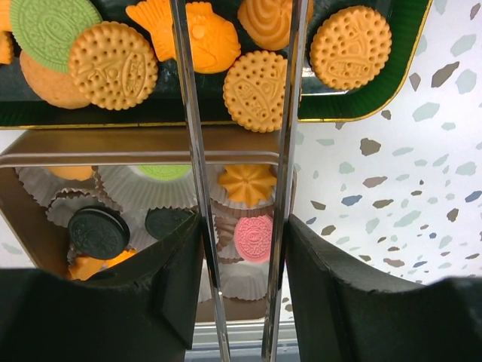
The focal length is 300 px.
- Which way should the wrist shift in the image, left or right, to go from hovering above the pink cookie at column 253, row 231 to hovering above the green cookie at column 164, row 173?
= left
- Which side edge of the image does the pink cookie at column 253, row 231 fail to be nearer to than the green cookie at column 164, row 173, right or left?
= left
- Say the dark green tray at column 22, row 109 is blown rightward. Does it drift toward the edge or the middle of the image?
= the middle
